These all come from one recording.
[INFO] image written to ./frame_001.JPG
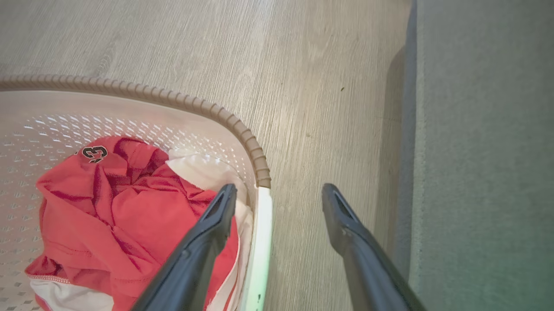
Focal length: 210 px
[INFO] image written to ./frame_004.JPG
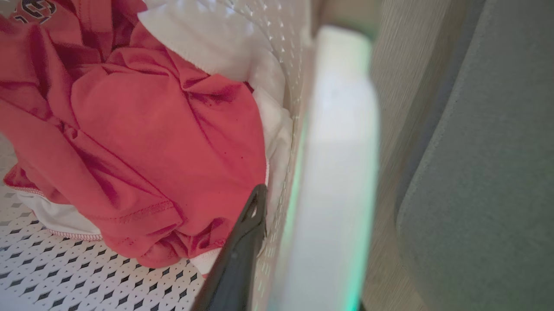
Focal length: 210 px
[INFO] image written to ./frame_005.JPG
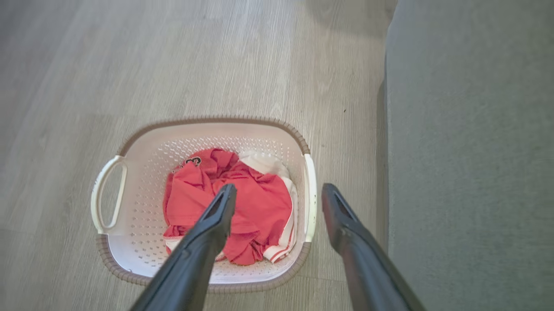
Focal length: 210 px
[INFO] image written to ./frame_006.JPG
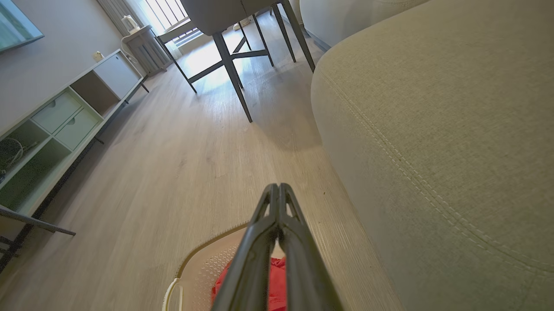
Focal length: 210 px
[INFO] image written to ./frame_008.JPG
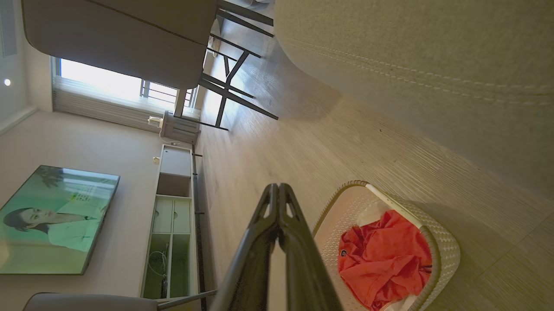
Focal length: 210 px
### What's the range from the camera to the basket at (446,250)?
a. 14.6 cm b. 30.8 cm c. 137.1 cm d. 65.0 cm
b

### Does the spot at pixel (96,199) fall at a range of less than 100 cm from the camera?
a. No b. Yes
a

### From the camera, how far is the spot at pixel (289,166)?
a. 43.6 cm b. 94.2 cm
b

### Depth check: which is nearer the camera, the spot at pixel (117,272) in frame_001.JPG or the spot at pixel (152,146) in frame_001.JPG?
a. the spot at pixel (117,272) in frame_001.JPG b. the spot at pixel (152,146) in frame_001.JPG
a

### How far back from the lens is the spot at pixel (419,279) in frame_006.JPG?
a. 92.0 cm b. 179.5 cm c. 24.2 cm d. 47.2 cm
c

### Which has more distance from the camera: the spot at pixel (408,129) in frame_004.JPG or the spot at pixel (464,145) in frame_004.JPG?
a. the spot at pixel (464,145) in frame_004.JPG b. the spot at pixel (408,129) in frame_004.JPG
b

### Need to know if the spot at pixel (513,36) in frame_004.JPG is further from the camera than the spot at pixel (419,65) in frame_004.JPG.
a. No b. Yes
a

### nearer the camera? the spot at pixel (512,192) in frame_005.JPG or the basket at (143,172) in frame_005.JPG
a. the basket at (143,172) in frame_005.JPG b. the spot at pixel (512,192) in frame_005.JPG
b

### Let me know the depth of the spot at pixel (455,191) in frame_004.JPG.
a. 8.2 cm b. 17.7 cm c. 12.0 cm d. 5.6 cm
b

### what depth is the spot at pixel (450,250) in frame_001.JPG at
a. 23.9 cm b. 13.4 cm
b

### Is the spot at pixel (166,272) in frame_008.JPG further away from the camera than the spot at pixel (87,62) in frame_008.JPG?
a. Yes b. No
a

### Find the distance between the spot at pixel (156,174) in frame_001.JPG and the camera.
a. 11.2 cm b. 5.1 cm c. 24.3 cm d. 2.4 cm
c

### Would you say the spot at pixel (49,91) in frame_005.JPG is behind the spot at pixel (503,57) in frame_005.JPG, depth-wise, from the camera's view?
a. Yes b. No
a

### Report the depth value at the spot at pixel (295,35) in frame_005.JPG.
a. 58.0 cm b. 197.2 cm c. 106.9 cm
a

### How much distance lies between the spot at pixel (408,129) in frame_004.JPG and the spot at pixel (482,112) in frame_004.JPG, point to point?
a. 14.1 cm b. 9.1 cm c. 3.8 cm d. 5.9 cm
a

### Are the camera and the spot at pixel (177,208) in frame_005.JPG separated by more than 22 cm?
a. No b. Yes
b

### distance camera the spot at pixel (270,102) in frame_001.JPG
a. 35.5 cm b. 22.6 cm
a

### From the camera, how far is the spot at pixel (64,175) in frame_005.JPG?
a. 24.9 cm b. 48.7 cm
b

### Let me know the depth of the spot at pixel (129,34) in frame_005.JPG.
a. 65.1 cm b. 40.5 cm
a

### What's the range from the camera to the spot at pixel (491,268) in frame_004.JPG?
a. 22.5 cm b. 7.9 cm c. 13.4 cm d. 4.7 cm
c

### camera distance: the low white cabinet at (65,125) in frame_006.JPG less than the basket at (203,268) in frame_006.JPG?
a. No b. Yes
a

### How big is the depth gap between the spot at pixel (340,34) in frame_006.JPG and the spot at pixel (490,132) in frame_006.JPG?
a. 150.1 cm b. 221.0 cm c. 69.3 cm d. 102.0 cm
c

